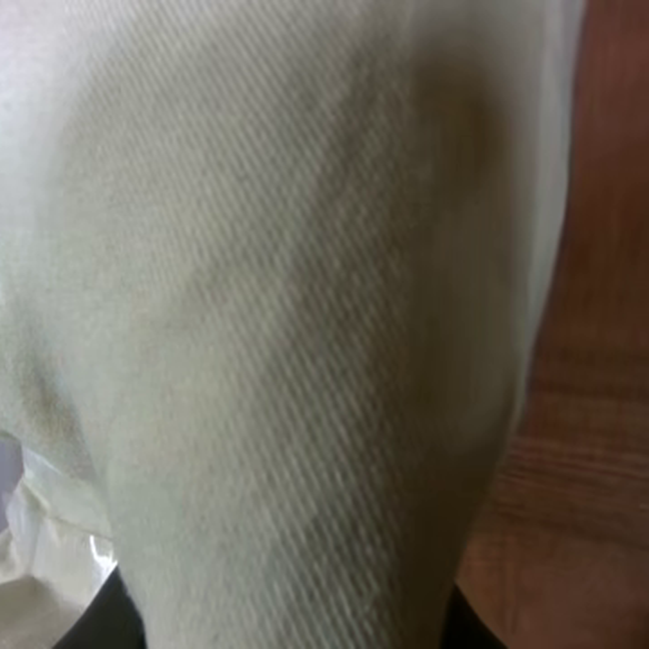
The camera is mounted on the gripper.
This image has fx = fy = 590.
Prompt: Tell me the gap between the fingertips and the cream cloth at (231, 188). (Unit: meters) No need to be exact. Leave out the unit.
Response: 0.06

